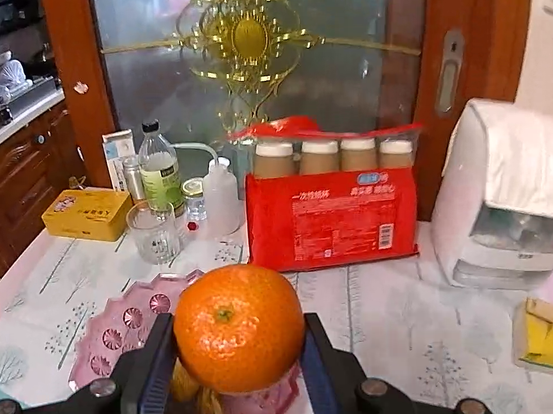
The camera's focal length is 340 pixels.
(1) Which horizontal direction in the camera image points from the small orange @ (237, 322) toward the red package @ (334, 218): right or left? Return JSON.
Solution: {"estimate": "right"}
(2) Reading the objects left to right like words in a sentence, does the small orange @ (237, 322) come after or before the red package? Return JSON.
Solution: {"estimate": "before"}
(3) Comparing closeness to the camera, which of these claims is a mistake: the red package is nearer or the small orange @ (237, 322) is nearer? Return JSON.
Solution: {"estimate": "the red package is nearer"}
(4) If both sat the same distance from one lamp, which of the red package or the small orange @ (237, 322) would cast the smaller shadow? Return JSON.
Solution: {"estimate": "the small orange"}
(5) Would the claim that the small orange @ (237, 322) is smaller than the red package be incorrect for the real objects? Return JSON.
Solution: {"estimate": "no"}
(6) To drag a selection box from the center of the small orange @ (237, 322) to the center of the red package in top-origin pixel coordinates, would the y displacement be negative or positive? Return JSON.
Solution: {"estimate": "negative"}
